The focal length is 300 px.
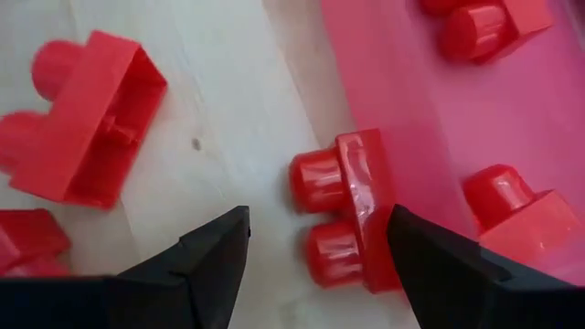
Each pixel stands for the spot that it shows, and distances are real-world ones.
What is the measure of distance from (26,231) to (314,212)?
0.357 ft

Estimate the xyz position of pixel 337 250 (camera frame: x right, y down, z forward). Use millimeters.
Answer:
(18, 34, 119)

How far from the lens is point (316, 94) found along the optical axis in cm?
15.5

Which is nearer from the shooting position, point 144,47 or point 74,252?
point 74,252

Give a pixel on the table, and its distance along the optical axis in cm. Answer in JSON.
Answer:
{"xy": [237, 109], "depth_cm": 14.8}

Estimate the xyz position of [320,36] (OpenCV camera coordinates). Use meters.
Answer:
(0.015, -0.071, 0.161)

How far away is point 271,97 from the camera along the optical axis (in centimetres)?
15.2

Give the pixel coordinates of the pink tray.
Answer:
[430,100]

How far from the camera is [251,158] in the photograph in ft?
0.476

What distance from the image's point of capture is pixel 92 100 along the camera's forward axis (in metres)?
0.107

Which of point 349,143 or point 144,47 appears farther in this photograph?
point 144,47

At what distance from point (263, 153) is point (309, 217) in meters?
0.038

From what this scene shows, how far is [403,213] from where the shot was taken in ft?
0.317

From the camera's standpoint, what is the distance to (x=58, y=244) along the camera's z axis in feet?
0.379

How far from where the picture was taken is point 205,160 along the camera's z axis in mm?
140

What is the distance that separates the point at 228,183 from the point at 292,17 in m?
0.097

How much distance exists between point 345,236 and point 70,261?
115 mm

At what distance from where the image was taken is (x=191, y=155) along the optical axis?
0.457ft
